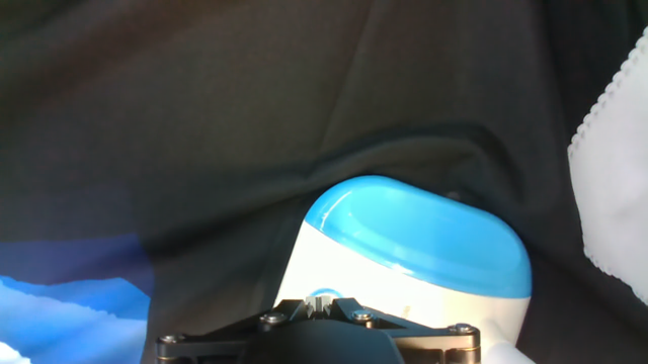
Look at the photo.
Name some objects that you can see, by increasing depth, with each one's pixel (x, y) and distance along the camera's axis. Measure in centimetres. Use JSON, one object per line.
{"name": "blue and white container", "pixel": [393, 247], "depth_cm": 27.6}
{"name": "white cloth", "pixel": [608, 153], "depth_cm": 30.0}

